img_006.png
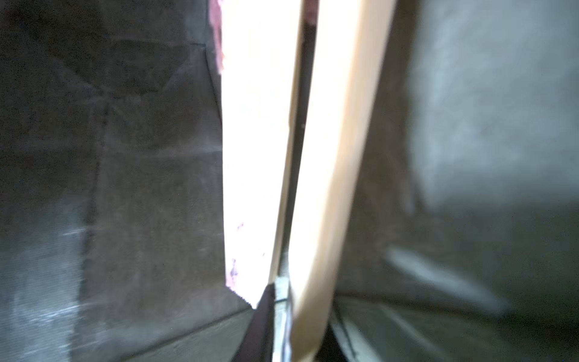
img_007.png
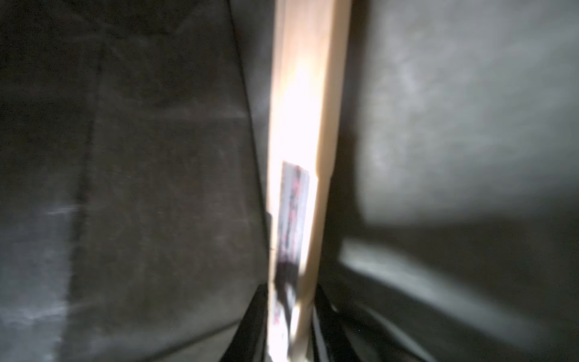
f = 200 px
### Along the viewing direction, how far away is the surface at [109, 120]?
~115 millimetres

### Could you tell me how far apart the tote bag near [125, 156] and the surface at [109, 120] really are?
~23 millimetres

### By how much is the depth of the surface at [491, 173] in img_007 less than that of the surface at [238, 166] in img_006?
78 millimetres

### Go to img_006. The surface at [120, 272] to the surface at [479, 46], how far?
~176 millimetres

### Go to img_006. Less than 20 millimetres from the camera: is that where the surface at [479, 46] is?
no

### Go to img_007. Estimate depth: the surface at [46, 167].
~94 millimetres

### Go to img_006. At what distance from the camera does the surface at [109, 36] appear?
~206 millimetres

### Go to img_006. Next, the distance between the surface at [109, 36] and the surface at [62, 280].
~219 millimetres

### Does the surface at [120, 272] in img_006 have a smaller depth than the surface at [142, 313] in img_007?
no

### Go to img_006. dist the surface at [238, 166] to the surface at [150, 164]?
~90 millimetres

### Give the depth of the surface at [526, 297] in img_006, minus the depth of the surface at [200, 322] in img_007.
-53 millimetres

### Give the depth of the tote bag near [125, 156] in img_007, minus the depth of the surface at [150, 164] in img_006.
-47 millimetres

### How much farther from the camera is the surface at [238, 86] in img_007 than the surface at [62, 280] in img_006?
64 millimetres

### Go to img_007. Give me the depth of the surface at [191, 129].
~138 millimetres

